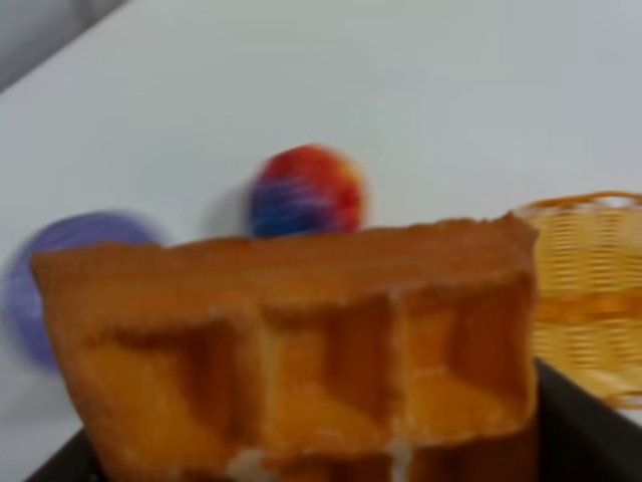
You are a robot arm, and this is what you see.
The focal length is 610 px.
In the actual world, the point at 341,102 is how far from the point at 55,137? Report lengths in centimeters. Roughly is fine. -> around 19 centimeters
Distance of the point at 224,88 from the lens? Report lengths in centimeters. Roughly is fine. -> around 43 centimeters
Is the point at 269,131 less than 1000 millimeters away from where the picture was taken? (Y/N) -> Y
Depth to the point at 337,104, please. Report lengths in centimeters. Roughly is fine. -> around 42 centimeters
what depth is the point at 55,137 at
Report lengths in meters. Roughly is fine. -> around 0.41 meters
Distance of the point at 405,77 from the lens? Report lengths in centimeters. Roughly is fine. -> around 43 centimeters
